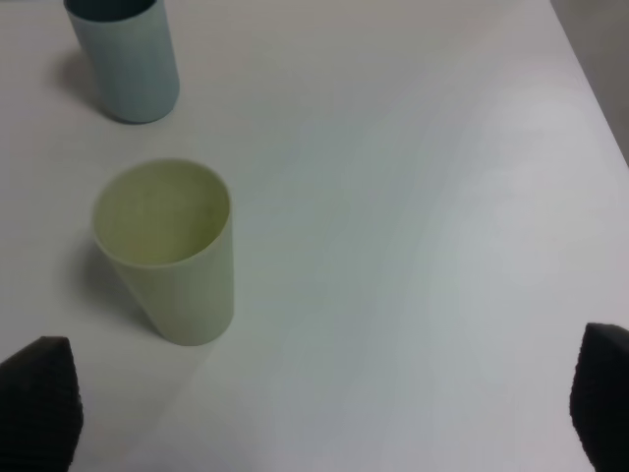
Q1. Which side edge of the frame is the teal cup at column 123, row 34 farthest from: right or left?
A: left
B: right
A1. B

Q2. After mirroring the image left-to-right, is the teal cup at column 123, row 34 on the left or right side?
A: right
B: left
A2. A

Q3. If pixels are streamed from the bottom row upward, does the teal cup at column 123, row 34 arrive before the pale yellow-green plastic cup at column 162, row 215?
A: yes
B: no
A3. B

